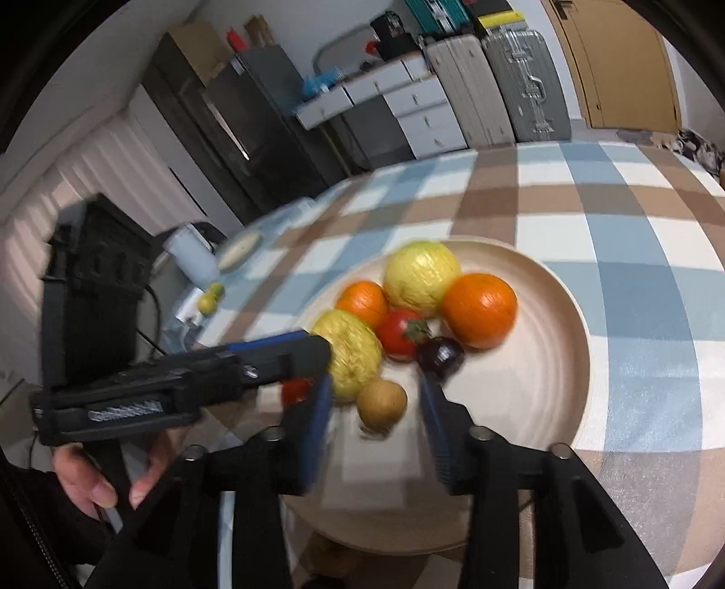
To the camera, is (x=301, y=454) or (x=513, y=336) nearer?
(x=301, y=454)

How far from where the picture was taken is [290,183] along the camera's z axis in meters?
2.26

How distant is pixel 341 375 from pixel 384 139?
2.56m

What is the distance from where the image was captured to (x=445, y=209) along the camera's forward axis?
0.949 feet

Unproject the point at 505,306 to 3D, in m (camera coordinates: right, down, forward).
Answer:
(0.068, -0.004, 0.134)

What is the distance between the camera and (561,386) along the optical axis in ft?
0.37

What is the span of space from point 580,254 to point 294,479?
22.3 centimetres

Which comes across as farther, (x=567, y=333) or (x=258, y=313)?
(x=258, y=313)

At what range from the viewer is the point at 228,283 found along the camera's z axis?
0.78 meters

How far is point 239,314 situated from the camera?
0.36 metres

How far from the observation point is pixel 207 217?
2.80m

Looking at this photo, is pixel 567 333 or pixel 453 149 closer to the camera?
pixel 567 333

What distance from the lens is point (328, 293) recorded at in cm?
22.6

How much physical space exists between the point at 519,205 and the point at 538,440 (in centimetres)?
22.2

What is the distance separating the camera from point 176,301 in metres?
1.10

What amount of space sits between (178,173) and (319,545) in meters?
3.68

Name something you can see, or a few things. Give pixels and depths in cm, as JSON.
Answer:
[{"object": "small brown fruit", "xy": [382, 404], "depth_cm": 13.5}, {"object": "dark plum-like fruit", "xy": [441, 357], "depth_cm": 14.3}]

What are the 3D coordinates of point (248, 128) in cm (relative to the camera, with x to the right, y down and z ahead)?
(-111.6, -162.2, 184.8)
